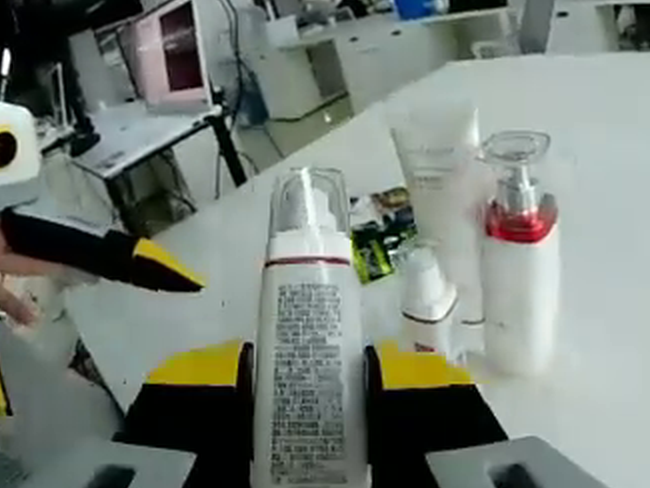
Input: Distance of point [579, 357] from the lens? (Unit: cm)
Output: 26.2 cm
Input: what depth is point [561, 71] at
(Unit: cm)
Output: 80.8 cm
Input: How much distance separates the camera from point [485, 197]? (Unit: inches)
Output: 9.1 in
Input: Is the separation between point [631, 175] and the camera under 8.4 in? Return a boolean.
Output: False
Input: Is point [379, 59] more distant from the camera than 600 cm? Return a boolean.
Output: False
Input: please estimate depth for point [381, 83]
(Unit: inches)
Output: 111.8 in
